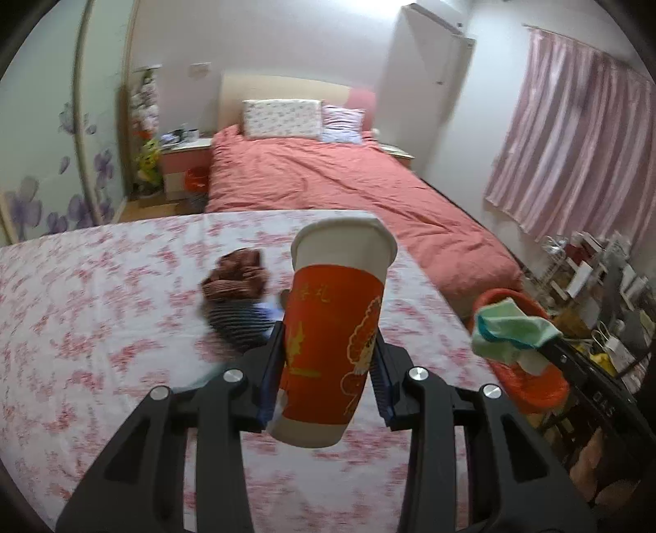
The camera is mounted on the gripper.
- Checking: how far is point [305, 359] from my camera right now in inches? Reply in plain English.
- Approximately 3.5 inches.
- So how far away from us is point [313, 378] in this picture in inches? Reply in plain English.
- Roughly 3.5 inches from the viewpoint.
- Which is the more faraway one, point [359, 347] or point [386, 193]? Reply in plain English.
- Point [386, 193], I'd say.
